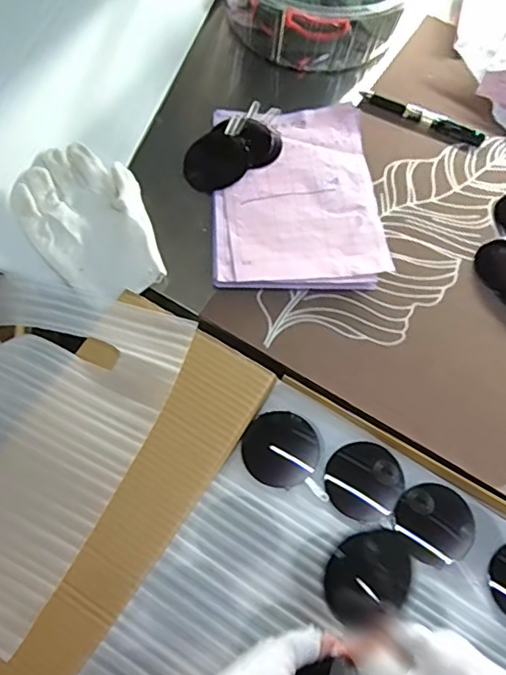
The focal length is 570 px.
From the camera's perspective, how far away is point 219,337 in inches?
19.76

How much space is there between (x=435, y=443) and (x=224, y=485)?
184mm

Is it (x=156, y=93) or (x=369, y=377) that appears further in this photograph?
(x=156, y=93)

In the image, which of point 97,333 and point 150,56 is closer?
point 97,333

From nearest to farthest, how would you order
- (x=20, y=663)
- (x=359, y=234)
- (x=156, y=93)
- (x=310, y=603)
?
(x=20, y=663), (x=310, y=603), (x=359, y=234), (x=156, y=93)

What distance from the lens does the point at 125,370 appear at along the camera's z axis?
1.549 feet

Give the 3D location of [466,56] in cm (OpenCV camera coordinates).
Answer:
(22.8, -30.1, 67.9)

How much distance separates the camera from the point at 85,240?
1.762ft

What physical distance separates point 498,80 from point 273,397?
17.01 inches

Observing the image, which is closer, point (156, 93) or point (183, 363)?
point (183, 363)

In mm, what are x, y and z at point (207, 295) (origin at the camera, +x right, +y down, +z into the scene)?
(-44, -37, 536)

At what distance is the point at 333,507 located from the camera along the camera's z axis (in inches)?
18.30

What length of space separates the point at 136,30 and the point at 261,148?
0.616 ft

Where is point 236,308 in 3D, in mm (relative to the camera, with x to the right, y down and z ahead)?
(-16, -24, 527)

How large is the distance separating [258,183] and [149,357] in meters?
0.222

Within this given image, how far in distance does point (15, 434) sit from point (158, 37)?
45.7cm

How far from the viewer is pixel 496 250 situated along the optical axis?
575mm

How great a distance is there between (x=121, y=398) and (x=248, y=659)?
0.730 ft

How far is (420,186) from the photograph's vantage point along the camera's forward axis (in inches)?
24.12

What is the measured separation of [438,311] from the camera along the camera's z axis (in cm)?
54.7

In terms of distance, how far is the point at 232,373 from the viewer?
0.484 m

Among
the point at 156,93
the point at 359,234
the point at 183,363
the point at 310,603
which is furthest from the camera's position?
the point at 156,93

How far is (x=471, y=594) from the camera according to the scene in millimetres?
445
